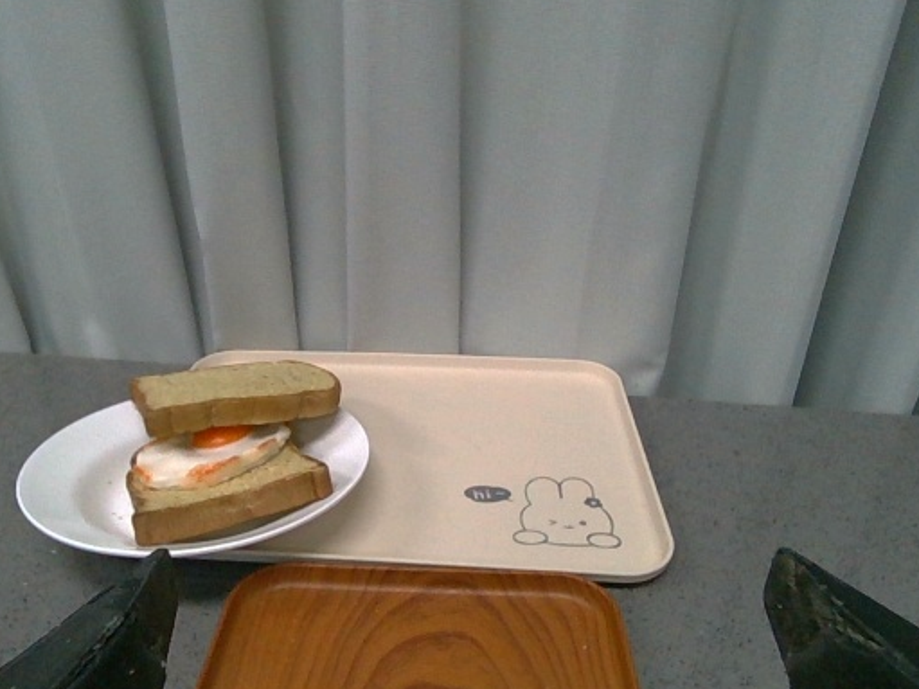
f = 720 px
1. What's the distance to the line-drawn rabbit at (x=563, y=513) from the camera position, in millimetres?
483 millimetres
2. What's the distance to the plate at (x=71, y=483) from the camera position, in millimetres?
480 millimetres
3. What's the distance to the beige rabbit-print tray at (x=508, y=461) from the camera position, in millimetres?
535 millimetres
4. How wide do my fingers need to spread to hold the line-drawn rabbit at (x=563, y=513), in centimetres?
5.8 centimetres
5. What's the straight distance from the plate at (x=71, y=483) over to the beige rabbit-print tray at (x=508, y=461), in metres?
0.307 metres
